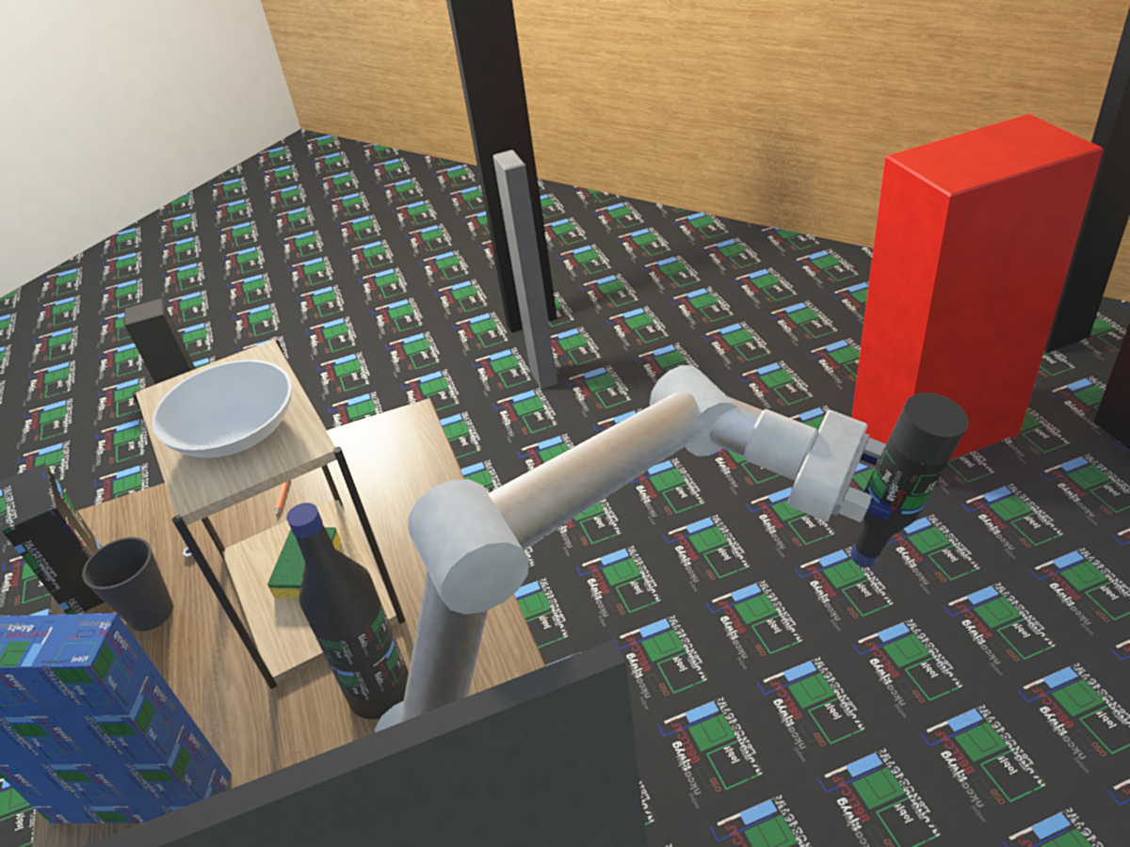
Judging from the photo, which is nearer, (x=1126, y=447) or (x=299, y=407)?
(x=299, y=407)

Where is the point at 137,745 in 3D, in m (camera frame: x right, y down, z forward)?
(-0.401, 0.303, 0.857)

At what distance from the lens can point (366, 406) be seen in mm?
2855

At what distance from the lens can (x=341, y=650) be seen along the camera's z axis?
945 mm

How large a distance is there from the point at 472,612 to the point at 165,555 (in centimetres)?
74.2

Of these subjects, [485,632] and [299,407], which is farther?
[485,632]

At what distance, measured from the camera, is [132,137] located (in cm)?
389.3

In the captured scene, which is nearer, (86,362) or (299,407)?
(299,407)

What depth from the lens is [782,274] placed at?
314.8 cm

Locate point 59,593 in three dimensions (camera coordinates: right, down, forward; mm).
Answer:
(-646, 217, 1167)

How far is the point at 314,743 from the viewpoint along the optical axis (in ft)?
3.344

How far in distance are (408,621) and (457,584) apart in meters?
0.487

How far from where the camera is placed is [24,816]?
1.935 metres

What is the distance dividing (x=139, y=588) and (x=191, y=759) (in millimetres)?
276

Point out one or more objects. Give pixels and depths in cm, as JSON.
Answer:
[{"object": "box", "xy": [96, 725], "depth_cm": 83.5}, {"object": "bottle", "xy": [347, 619], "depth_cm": 91.7}]

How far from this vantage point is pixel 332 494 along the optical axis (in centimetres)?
128.0

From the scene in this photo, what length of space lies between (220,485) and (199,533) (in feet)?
1.366

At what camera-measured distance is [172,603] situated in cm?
119.1
